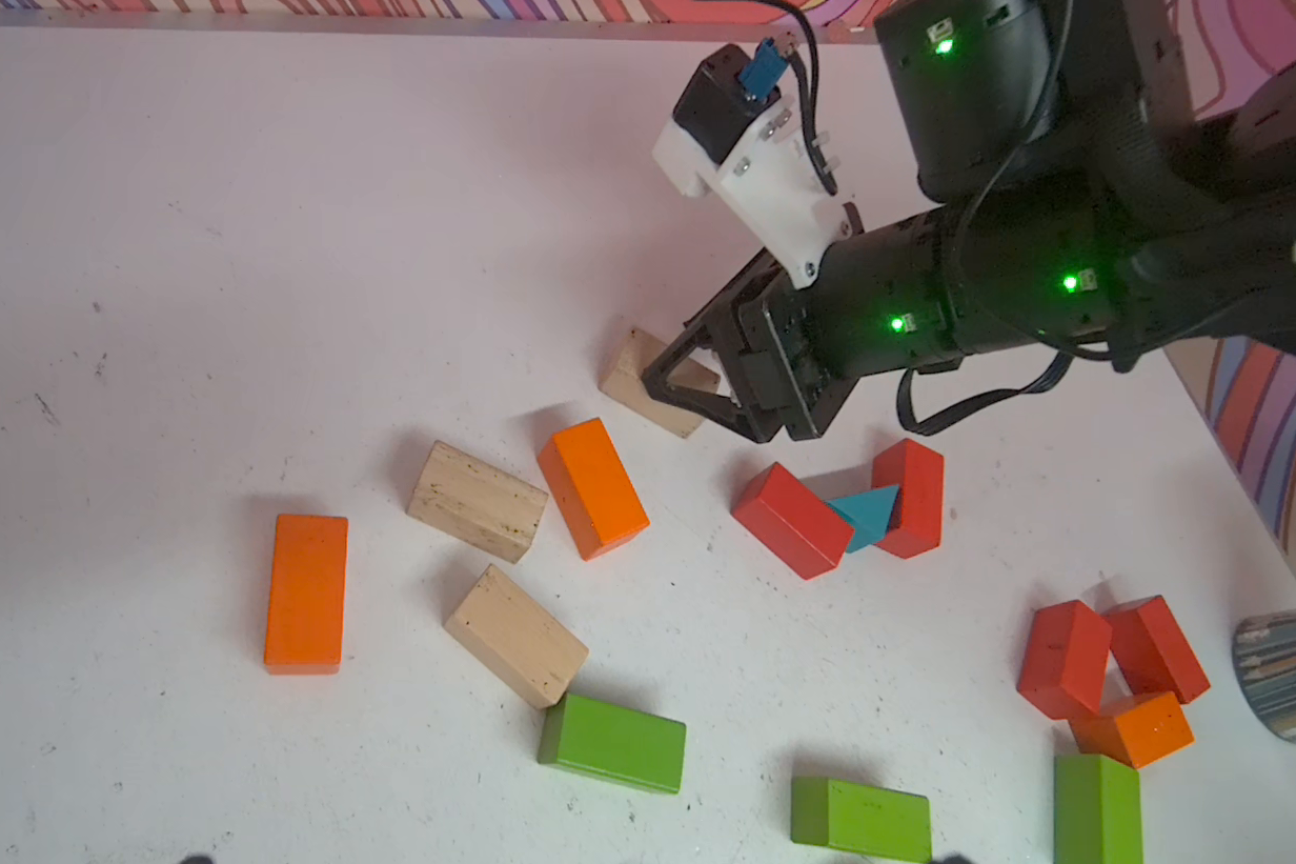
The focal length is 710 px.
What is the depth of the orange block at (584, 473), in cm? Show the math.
Real size: about 6.1 cm
Edge pixels: (564, 431), (618, 545)
Size in the image = sqrt((618 - 564)^2 + (545 - 431)^2) = 126 px
Depth = focal length * real size / size in the image = 710 * 6.1 / 126 = 34.4 cm
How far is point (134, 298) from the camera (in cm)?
34.0
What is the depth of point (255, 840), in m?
0.283
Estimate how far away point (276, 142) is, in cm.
39.4
